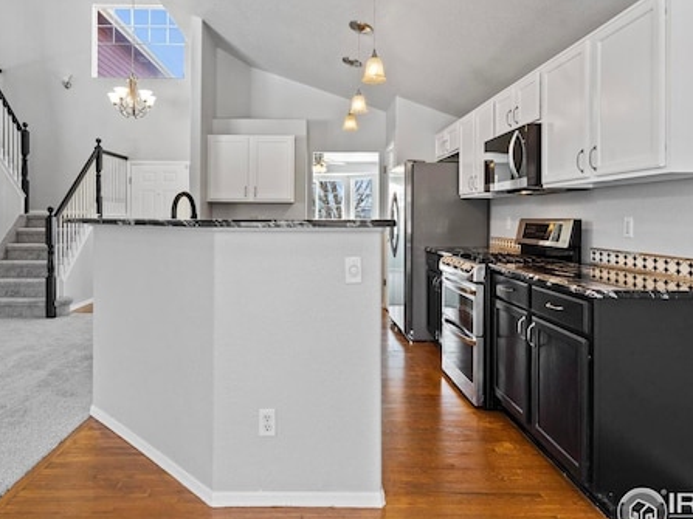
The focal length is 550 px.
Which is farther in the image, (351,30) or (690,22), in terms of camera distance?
(351,30)

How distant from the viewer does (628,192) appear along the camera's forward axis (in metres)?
3.23

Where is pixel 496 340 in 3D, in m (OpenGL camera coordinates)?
(0.95, -0.51, -3.60)

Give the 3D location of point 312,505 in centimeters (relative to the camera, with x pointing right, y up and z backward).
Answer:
(-15, -107, -245)

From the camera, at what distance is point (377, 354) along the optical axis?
8.10ft

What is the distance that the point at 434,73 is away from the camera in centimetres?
542

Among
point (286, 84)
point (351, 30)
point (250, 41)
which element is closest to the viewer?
point (351, 30)

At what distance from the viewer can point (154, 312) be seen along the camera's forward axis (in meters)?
2.82

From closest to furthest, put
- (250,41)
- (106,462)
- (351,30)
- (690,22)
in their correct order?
(690,22) < (106,462) < (351,30) < (250,41)

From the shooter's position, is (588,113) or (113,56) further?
(113,56)

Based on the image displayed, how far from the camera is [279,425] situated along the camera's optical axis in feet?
8.06

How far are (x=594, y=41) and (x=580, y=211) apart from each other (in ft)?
4.29

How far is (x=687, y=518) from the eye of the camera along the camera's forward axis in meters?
2.42

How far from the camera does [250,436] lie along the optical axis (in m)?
2.45

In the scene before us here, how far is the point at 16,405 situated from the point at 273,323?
2279 mm

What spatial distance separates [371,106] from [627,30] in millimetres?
5402

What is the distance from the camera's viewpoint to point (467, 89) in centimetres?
545

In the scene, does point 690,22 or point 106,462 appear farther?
point 106,462

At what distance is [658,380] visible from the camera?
2.41 metres

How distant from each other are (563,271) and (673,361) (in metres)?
0.92

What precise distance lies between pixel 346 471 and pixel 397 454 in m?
0.62

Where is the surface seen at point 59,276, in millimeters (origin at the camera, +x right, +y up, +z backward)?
(-3632, -215, -6818)

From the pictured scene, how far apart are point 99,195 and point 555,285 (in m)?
6.69
